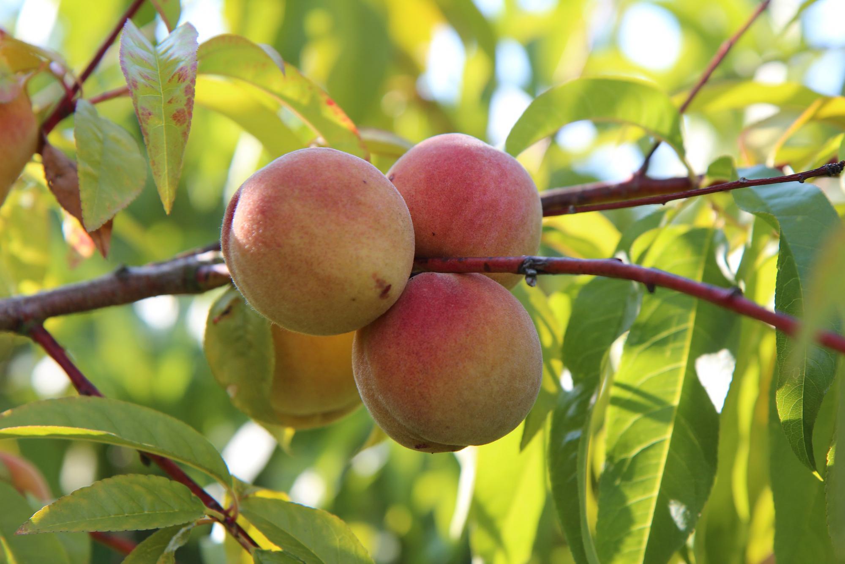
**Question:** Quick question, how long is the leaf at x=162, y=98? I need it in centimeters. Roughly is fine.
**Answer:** Approx. 8 cm.

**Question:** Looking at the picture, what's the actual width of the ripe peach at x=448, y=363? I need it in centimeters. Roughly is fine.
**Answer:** Approx. 7 cm.

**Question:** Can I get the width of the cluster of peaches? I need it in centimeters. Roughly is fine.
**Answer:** Approx. 12 cm.

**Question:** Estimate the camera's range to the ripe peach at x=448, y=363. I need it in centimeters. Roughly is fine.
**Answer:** Approx. 39 cm.

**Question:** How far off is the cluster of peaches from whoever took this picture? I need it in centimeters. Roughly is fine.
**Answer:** Approx. 39 cm.

